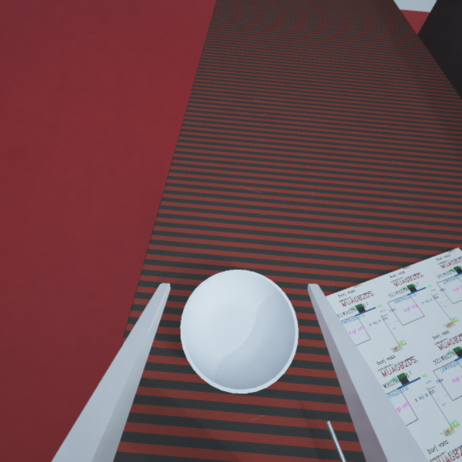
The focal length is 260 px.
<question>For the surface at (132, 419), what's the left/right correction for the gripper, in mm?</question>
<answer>Just about 96 millimeters to the left.</answer>
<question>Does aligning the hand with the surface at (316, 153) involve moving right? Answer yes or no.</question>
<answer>Yes.</answer>
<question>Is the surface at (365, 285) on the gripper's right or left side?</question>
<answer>I'd say right.</answer>
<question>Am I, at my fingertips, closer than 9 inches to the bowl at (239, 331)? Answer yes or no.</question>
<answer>Yes.</answer>
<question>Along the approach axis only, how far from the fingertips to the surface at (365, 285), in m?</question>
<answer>It's 0.131 meters.</answer>
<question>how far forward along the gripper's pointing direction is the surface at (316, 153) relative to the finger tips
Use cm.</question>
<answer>Looks like 32.8 centimeters.</answer>
